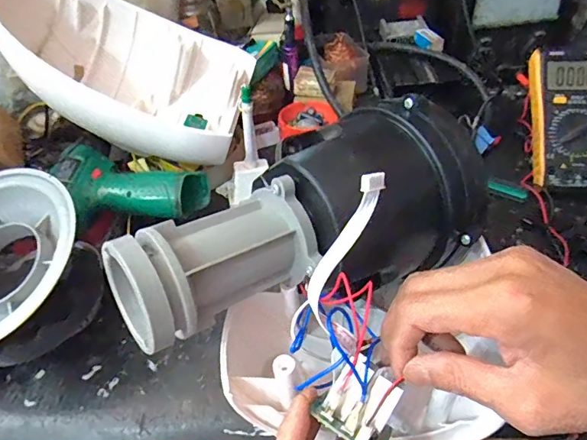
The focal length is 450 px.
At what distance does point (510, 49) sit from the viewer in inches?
26.09

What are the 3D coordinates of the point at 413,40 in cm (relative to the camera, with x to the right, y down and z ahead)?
(18.3, -27.3, 68.6)

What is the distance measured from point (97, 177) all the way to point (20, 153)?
0.278 feet

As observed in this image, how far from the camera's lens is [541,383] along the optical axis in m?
0.209

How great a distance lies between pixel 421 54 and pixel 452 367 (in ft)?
1.700

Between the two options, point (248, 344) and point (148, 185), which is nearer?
point (248, 344)

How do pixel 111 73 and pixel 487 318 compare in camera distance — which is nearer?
pixel 487 318

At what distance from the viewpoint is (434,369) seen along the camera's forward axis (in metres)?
0.242

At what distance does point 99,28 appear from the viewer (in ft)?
1.753

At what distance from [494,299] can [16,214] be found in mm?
390

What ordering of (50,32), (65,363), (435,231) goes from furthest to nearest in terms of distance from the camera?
(50,32)
(65,363)
(435,231)

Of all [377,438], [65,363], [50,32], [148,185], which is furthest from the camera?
[50,32]

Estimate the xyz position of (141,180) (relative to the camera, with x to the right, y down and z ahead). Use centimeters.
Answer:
(-14.8, -3.9, 45.3)

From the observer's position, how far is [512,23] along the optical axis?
652 mm

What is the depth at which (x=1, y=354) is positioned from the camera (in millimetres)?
342

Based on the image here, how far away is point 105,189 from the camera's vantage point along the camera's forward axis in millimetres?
452

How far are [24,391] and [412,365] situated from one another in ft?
1.070

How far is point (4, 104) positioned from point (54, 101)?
0.141 meters

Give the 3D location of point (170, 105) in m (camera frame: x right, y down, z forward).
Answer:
(-0.152, -0.143, 0.571)

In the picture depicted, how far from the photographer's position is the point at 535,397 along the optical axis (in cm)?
20.9

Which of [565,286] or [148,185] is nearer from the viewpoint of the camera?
[565,286]

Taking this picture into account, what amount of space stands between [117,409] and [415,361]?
0.250 m

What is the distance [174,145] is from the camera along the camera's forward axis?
451 mm
